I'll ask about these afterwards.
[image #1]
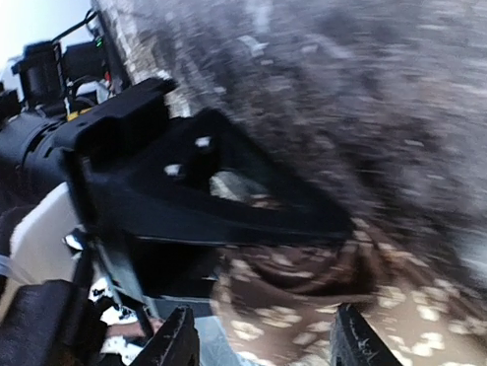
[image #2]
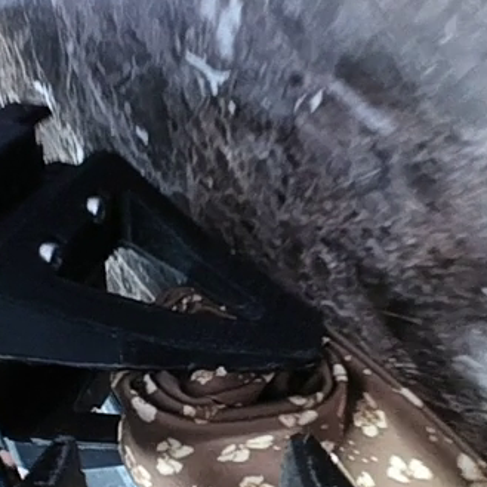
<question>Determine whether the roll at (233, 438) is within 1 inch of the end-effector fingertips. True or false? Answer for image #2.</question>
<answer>True.</answer>
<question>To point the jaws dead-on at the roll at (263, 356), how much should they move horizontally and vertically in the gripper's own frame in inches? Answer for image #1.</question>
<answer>Move the gripper 0.0 inches left and 1.2 inches down.</answer>
